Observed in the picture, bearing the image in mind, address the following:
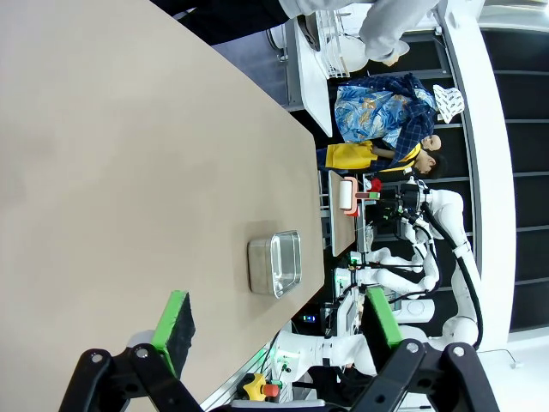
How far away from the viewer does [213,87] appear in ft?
1.675

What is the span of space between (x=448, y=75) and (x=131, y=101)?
5.315m

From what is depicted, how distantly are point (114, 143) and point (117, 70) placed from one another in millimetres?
90

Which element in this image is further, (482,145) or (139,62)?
(482,145)

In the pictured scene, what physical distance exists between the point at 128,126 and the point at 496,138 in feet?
15.736

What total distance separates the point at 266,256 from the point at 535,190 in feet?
15.386

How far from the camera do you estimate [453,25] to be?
147.95 inches

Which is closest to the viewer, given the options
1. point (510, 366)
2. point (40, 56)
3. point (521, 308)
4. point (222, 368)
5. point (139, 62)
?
point (40, 56)

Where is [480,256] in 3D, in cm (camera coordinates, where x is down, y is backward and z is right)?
(64.1, -371.0, 293.8)

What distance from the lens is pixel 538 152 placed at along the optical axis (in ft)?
10.823

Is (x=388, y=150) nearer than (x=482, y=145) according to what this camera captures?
Yes

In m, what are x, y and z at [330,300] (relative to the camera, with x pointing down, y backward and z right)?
(0.624, -2.080, 0.397)

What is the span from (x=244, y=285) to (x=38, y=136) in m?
0.441

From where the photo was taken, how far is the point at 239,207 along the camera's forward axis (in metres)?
0.580

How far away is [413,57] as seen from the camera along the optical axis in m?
4.407

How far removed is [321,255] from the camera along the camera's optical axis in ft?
3.790

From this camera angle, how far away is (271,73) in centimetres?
287.7

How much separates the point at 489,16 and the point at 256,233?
5459 millimetres

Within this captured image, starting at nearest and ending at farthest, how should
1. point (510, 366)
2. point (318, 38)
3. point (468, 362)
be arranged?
point (468, 362), point (318, 38), point (510, 366)

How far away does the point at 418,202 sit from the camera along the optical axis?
3.326ft

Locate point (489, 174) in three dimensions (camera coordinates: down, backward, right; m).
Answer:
(-0.514, -3.660, 3.059)

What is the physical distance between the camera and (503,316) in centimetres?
346.7

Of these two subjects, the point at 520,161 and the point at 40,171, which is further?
the point at 520,161
